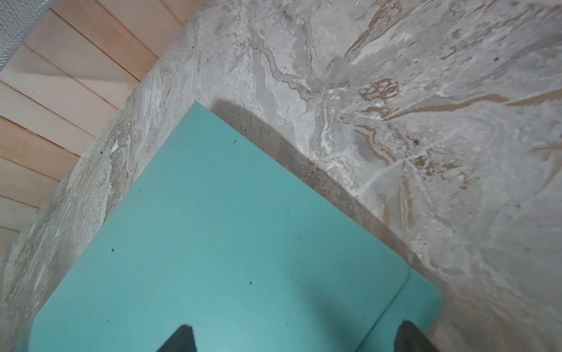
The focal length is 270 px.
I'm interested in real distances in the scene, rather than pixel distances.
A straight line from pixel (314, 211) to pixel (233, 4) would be 334 millimetres long.
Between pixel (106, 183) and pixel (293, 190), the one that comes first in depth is pixel (293, 190).
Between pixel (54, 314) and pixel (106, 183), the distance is 149 millimetres.
